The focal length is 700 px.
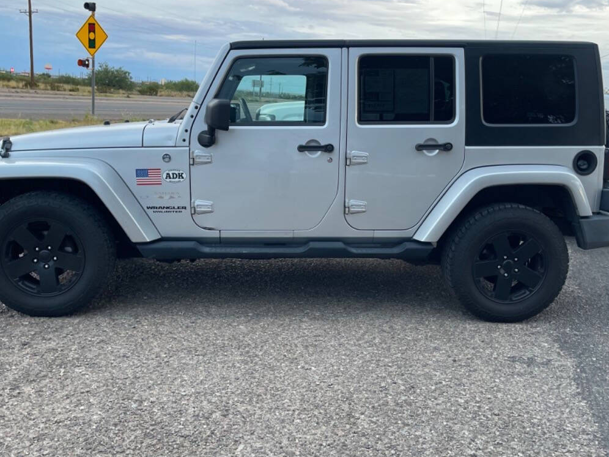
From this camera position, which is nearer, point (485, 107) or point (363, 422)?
point (363, 422)

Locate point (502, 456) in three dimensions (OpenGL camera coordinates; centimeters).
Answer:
(90, -104, -321)

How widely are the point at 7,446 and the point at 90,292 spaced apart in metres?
1.75

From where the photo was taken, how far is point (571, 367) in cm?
428

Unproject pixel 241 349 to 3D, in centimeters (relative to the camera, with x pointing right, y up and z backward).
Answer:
(-39, -76, -439)

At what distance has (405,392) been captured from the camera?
12.6 ft

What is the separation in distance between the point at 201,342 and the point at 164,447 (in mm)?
1315

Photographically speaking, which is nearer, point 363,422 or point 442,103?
point 363,422

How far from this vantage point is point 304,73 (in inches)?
191

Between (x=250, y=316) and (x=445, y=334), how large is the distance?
137 cm

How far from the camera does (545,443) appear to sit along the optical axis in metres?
3.35

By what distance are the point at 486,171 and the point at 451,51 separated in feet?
2.84

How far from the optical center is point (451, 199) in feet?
15.9

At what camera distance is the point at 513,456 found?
127 inches

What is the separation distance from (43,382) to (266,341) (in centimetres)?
139

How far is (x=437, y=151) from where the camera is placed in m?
4.87

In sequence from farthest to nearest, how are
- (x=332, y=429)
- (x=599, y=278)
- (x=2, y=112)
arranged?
1. (x=2, y=112)
2. (x=599, y=278)
3. (x=332, y=429)

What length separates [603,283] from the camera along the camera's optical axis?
6216 millimetres

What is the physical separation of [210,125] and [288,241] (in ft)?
3.34

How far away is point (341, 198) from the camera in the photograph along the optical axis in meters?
4.91

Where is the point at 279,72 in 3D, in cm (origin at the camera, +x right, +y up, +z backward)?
(-18, 108, -483)

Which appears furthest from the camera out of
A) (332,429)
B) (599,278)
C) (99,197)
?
(599,278)

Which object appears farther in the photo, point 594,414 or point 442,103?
point 442,103
